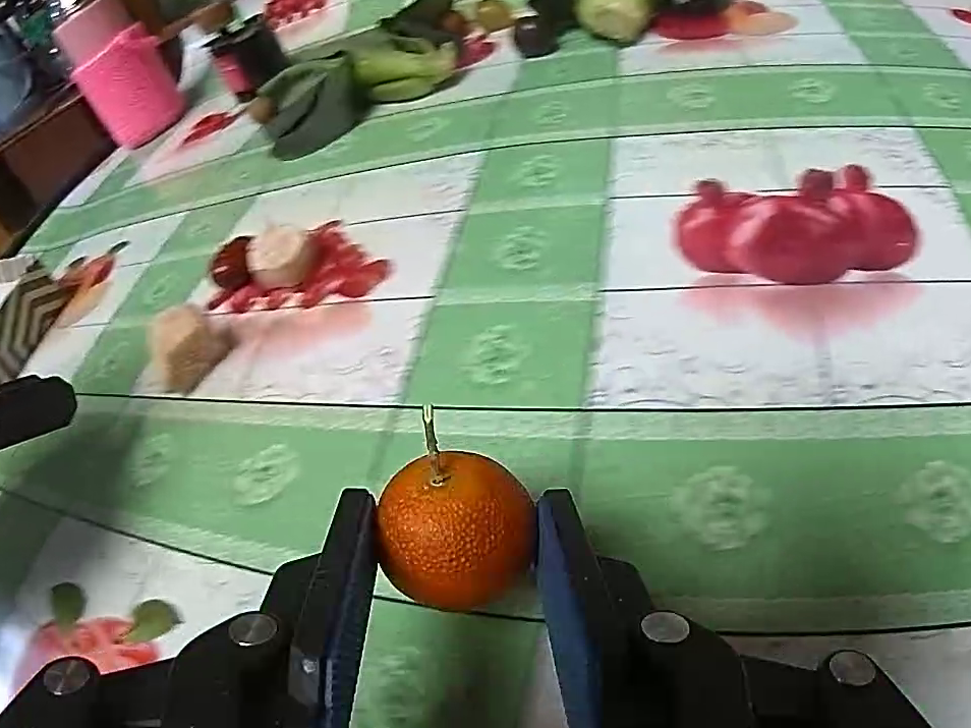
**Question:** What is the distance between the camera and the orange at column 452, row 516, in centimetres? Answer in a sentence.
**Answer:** In this image, the depth of the orange at column 452, row 516 is roughly 10.8 cm.

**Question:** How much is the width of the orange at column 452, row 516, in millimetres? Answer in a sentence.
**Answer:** Edge to edge, the orange at column 452, row 516 spans 30 mm.

